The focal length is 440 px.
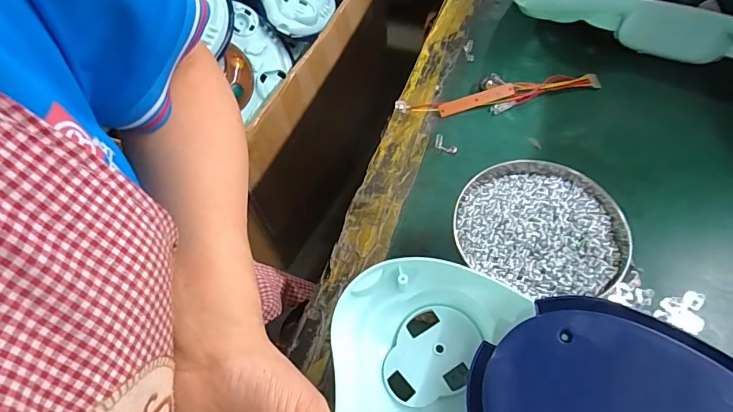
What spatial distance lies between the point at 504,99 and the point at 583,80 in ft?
0.286

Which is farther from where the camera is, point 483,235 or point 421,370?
point 483,235

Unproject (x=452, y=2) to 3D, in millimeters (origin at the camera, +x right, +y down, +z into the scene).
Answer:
(108, -256, 556)

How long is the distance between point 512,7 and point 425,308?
0.421 metres

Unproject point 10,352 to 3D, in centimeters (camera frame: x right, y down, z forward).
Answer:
(-11.3, 4.6, 13.9)

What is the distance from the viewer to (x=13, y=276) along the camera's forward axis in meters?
0.141

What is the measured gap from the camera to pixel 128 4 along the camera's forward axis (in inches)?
8.49

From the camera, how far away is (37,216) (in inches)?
5.89

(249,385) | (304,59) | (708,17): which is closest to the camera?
(249,385)

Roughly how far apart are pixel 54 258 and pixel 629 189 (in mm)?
435

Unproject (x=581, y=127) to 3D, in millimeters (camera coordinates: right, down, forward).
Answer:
(213, -78, 438)

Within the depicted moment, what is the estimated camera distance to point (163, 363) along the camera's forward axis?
0.663ft

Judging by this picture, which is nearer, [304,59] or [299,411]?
[299,411]

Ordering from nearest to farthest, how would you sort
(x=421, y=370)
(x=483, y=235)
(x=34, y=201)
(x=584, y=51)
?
(x=34, y=201) < (x=421, y=370) < (x=483, y=235) < (x=584, y=51)

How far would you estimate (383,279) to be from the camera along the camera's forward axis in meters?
0.280

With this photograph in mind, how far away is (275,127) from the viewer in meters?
0.804

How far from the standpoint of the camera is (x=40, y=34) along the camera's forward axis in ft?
0.598

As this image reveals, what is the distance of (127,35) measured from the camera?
22.3cm

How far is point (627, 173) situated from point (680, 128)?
0.241 feet

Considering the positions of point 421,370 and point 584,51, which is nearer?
point 421,370

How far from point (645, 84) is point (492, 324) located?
344 millimetres

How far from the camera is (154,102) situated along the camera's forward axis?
0.261 metres

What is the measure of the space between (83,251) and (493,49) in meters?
0.475
